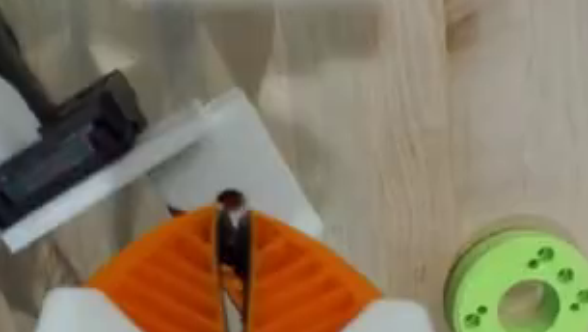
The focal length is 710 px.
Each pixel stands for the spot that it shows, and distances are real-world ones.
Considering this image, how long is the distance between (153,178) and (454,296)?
0.259m

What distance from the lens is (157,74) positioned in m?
0.391

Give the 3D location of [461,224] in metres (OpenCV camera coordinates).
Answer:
(0.100, 0.036, 0.435)

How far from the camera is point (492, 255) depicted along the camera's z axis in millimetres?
421

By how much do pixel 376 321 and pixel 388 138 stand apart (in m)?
0.289

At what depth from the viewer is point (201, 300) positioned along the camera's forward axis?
0.143 metres

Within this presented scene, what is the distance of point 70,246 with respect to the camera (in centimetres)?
40.4

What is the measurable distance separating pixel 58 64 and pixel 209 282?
0.892 ft

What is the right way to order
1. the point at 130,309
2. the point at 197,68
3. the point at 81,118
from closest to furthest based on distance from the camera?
the point at 130,309 < the point at 81,118 < the point at 197,68

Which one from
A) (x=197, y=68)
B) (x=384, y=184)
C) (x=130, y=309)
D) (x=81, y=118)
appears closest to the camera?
(x=130, y=309)

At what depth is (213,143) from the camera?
0.722 feet

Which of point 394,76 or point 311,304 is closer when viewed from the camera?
point 311,304

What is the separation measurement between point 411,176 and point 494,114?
59 mm

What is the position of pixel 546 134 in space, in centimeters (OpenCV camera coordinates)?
(14.7, -1.8, 43.2)

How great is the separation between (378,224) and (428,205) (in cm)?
3.2

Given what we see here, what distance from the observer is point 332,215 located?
0.423 m

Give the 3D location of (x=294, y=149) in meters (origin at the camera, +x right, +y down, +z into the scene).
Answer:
(-0.001, -0.009, 0.411)

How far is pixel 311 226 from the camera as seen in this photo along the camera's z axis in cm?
23.7

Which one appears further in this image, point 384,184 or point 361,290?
point 384,184

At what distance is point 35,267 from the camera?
40.3 centimetres

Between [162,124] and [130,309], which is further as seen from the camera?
[162,124]

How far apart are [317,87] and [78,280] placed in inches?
7.14

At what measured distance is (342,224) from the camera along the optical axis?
1.393 ft
